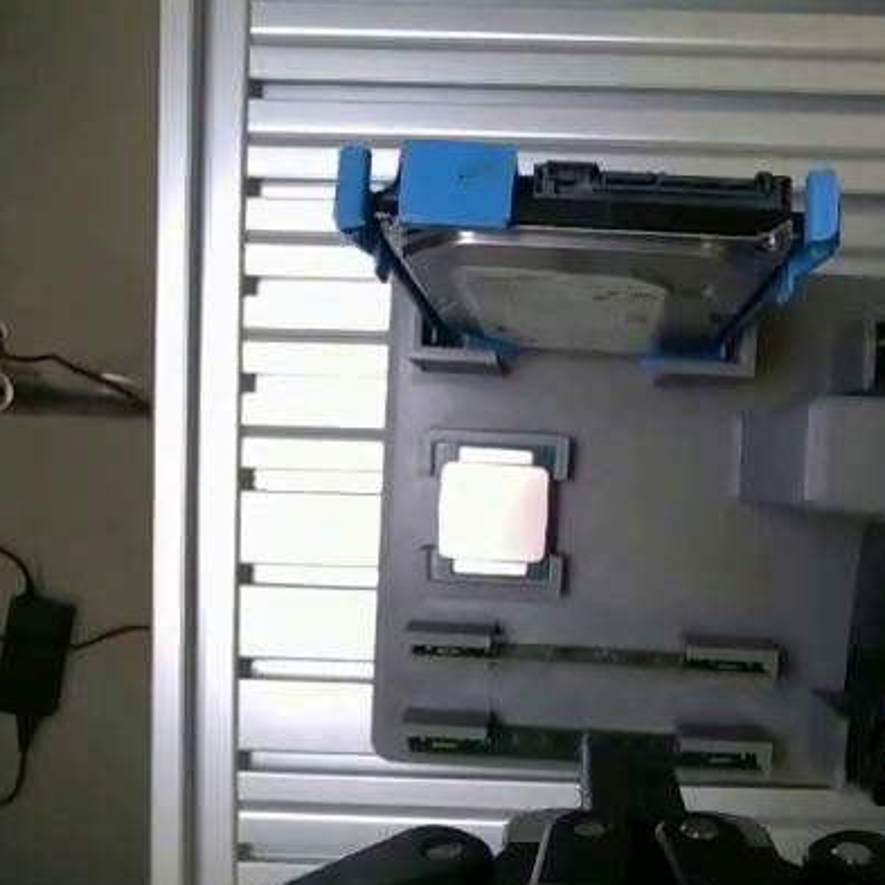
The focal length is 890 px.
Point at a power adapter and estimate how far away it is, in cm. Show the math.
Location: (39, 622)
Endpoints: (20, 736), (44, 596)
Size in pixels = √((44 − 20)² + (736 − 596)²) = 142 px
Real size ≈ 19.7 cm
Distance from the camera = focal length × real size / size in pixels = 890 × 19.7 / 142 = 123.5 cm
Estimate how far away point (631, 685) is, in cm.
36.0
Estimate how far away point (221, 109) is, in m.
0.36
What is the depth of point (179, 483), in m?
0.37
